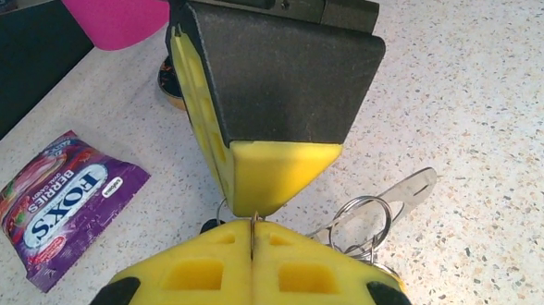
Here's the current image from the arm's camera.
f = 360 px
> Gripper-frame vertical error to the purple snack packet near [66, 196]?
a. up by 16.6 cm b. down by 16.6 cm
b.
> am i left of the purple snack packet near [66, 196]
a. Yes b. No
b.
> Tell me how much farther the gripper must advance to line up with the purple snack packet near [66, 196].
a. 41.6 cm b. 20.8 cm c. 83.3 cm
b.
